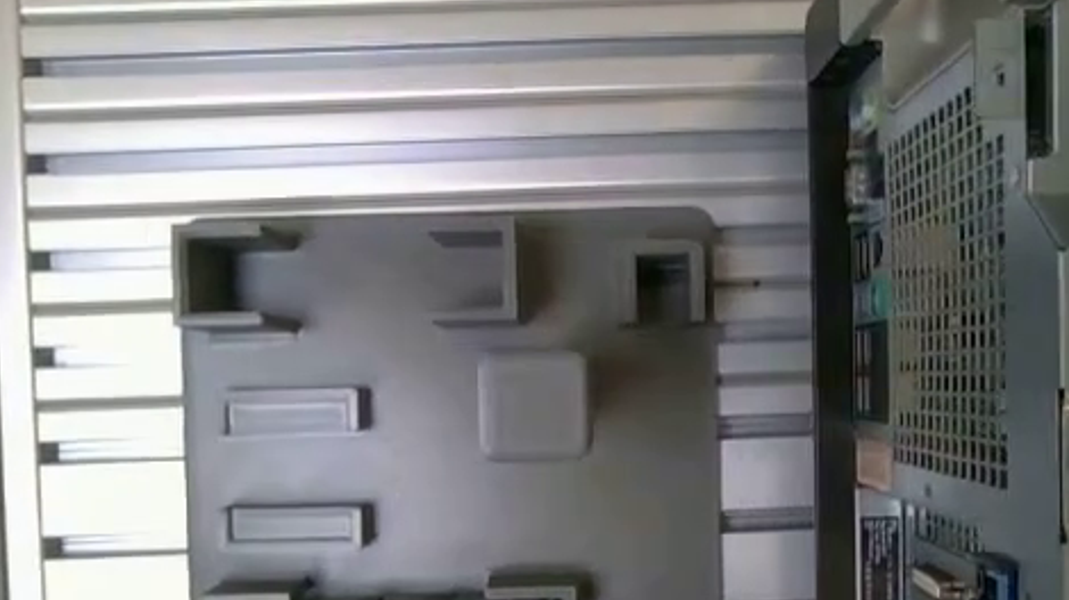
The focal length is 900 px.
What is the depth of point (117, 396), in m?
0.37
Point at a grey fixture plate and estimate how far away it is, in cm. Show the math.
Position in the image: (453, 412)
Opposite edges: (187, 474), (717, 459)
Apparent size = sqrt((717 - 187)**2 + (474 - 459)**2) = 530 px
Real size ~ 21.6 cm
Depth = focal length * real size / apparent size = 900 * 21.6 / 530 = 36.7 cm
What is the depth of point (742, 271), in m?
0.37
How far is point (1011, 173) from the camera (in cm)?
22.5
